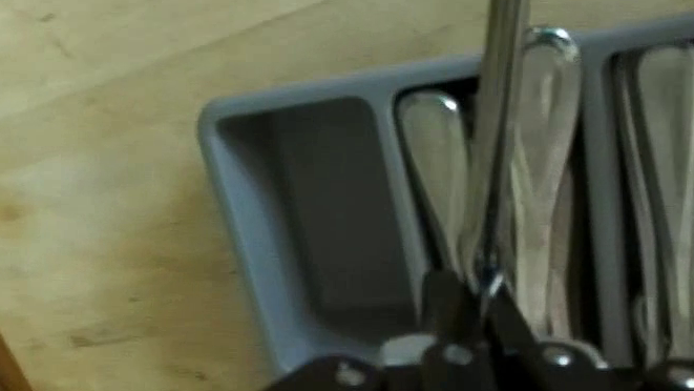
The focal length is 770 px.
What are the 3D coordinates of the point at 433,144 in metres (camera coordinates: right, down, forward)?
(0.029, -0.017, 0.262)

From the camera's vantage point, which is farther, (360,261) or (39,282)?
(39,282)

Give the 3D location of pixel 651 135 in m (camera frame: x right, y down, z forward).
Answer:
(0.102, -0.020, 0.264)

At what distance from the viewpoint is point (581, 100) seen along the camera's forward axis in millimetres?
244

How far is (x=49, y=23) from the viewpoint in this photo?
1.072ft

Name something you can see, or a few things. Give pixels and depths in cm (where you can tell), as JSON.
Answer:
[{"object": "gray cutlery tray", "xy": [344, 207], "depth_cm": 31.8}, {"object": "wooden countertop", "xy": [62, 177], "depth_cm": 35.4}, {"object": "table knife", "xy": [511, 50]}]

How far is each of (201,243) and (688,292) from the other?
202mm

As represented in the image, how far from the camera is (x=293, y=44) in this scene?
0.996ft

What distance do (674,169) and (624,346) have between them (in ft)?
0.22

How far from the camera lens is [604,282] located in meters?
0.27

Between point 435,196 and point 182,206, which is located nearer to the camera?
point 435,196

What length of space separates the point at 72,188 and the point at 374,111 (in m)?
0.17

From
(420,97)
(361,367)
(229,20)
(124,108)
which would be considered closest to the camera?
(361,367)

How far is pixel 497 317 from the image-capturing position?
0.14 m

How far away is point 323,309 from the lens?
337 millimetres

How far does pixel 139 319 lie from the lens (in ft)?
1.23

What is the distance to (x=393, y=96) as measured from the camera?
25.6 centimetres

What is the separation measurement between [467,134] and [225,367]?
7.25 inches
